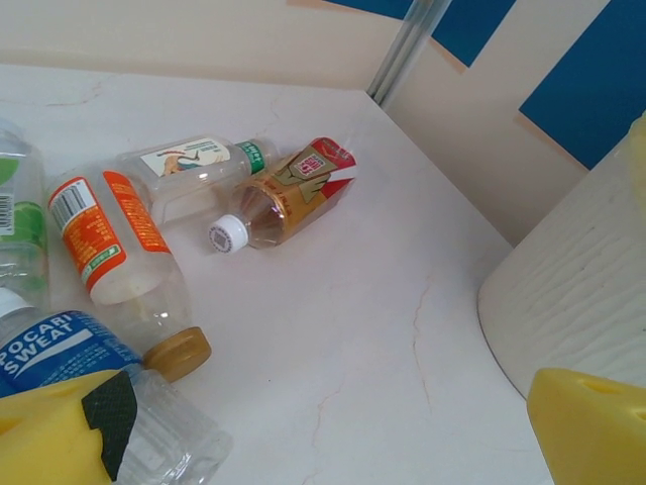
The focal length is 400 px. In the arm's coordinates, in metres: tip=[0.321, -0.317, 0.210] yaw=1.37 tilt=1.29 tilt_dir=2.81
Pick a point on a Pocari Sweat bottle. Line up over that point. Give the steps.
Pocari Sweat bottle: pixel (61, 349)
Going straight down, the gripper lands: below the image
Error right in the image ≈ -0.087 m
Error up in the image ≈ 0.060 m
Image right, in the arm's axes = (cos(yaw), sin(yaw)) = (cos(1.37), sin(1.37)) = (0.199, 0.980)
Image up, in the arm's axes = (-sin(yaw), cos(yaw)) = (-0.980, 0.199)
Move = error right · image right + error up · image up = -0.087 · (0.199, 0.980) + 0.060 · (-0.980, 0.199) = (-0.076, -0.073) m
New position = tip + move = (0.321, -0.317) + (-0.076, -0.073) = (0.245, -0.390) m
Distance to move = √((-0.076)² + (-0.073)²) = 0.105 m
Lined up before moving (within 0.02 m)? 0.105 ≥ 0.02, so no
